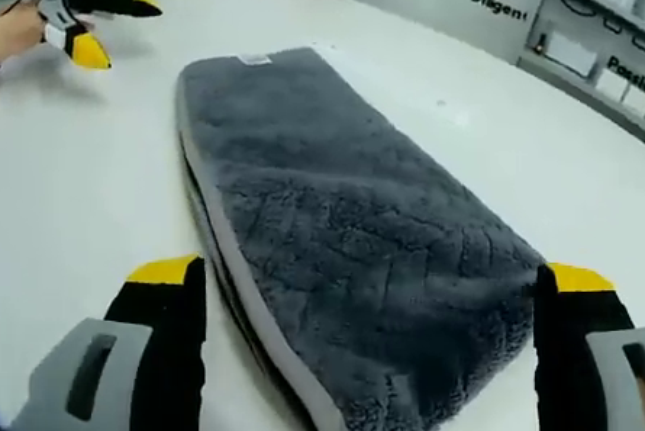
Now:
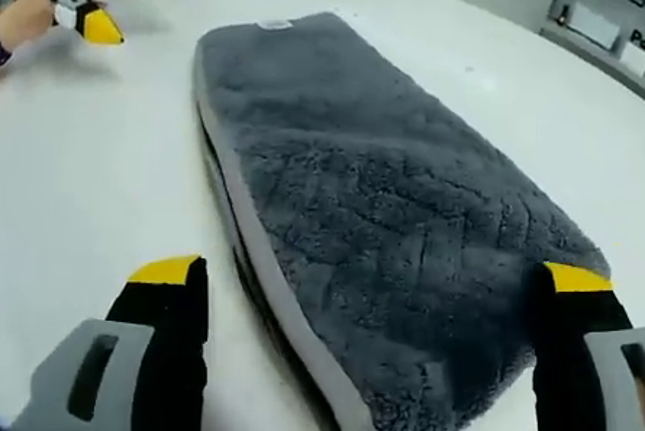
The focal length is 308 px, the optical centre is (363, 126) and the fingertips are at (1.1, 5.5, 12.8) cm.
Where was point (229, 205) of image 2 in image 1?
[212, 237]
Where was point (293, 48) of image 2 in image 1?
[272, 85]
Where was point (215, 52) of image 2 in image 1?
[196, 85]
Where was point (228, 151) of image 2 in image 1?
[210, 187]
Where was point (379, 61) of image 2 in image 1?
[354, 99]
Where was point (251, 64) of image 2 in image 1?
[231, 99]
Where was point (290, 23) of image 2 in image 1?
[269, 59]
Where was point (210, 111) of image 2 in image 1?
[192, 144]
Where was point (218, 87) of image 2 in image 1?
[199, 121]
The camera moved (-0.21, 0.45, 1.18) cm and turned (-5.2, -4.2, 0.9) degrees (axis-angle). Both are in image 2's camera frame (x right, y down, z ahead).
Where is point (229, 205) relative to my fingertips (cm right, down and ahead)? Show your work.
Match in image 1: (212, 237)
Lens distortion: too large to triangulate
Depth: about 14.6 cm
Right of the camera: about -7.0 cm
Down from the camera: about 4.2 cm
From the fingertips = (right, down, depth) - fingertips = (-7.0, 4.2, 14.6) - (1.1, 5.5, 12.8) = (-8.1, -1.3, 1.8) cm
Is that point where the fingertips would close? no
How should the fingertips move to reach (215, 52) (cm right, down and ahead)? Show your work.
Match in image 1: (196, 85)
Lens distortion: too large to triangulate
Depth: about 23.7 cm
Right of the camera: about -12.8 cm
Down from the camera: about -6.3 cm
From the fingertips = (right, down, depth) - fingertips = (-12.8, -6.3, 23.7) - (1.1, 5.5, 12.8) = (-13.9, -11.8, 10.9) cm
Is that point where the fingertips would close? no
